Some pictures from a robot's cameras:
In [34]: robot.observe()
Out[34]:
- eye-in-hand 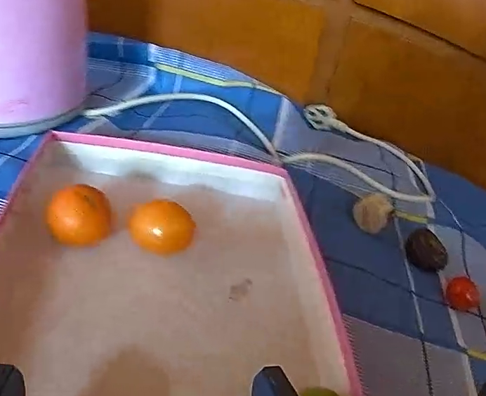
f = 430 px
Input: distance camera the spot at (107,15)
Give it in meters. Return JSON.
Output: {"value_m": 0.503}
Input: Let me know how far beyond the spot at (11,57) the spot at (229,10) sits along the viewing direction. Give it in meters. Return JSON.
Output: {"value_m": 0.187}
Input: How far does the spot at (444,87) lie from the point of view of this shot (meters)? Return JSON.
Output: {"value_m": 0.513}
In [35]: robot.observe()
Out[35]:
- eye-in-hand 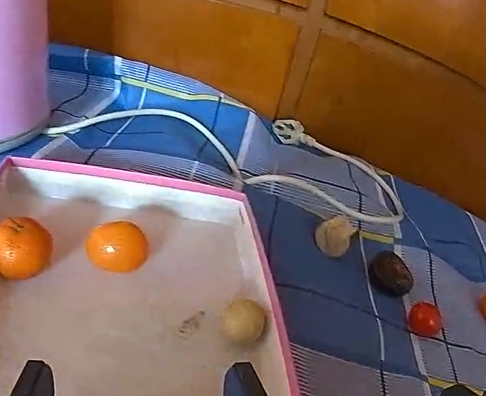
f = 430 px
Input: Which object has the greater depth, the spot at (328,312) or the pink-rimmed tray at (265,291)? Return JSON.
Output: {"value": "spot at (328,312)"}
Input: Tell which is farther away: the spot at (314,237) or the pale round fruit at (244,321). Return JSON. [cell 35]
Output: {"value": "spot at (314,237)"}
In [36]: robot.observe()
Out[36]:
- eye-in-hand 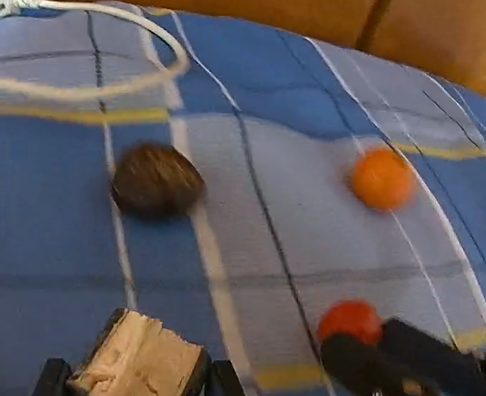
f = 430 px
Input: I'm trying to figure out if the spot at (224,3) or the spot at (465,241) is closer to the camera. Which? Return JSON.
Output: {"value": "spot at (465,241)"}
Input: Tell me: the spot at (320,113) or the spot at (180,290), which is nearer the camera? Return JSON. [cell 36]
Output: {"value": "spot at (180,290)"}
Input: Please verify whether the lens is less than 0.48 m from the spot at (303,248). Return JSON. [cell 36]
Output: {"value": true}
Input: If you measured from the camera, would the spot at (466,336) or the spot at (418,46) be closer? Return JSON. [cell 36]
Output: {"value": "spot at (466,336)"}
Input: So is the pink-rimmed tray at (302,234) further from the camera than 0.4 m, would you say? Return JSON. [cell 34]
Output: {"value": false}
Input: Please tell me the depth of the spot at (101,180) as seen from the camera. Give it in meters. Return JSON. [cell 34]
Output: {"value_m": 0.313}
